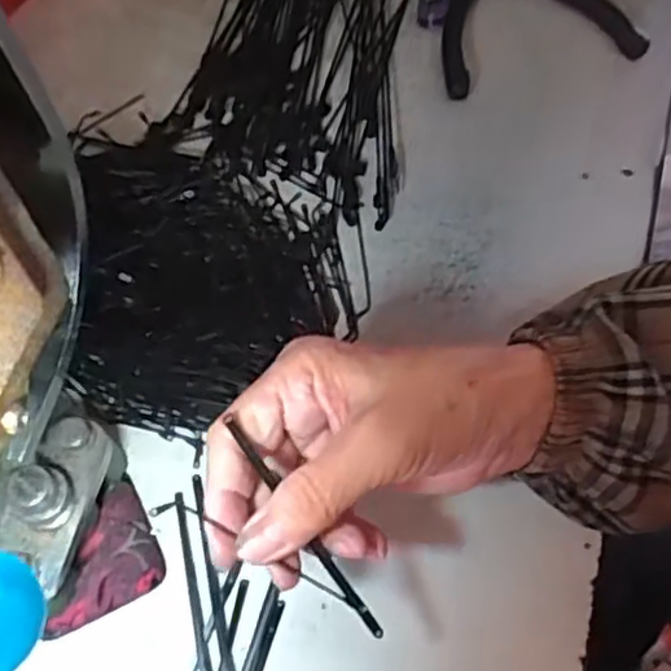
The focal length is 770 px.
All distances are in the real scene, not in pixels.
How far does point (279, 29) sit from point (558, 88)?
180 mm

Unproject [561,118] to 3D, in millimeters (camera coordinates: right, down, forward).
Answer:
(136, -130, 474)

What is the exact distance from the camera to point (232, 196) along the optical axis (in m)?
0.442

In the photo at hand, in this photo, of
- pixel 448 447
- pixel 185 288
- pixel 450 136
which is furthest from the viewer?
pixel 450 136

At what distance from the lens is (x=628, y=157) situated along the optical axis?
0.455m

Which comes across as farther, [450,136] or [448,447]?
[450,136]

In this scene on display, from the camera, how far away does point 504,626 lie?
322 mm

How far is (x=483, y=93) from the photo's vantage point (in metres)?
0.484

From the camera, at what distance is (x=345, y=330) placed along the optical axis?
399 mm

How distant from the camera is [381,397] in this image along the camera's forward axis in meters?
0.273

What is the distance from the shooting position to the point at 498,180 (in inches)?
17.61

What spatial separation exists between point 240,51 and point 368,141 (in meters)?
0.113

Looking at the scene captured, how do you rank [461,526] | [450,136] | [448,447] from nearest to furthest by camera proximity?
[448,447]
[461,526]
[450,136]

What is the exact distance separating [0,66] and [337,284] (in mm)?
219

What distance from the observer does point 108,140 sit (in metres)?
0.465

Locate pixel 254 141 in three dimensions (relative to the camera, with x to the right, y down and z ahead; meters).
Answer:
(-0.047, -0.113, 0.462)

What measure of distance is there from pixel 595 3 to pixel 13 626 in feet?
1.615

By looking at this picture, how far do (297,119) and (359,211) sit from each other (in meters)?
0.077

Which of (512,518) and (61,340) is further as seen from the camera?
(512,518)

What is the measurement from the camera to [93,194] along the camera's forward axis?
43.5 cm

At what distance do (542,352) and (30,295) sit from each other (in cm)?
18.5

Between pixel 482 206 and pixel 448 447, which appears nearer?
pixel 448 447

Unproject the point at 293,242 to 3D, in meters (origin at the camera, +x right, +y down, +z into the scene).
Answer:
(-0.023, -0.050, 0.429)
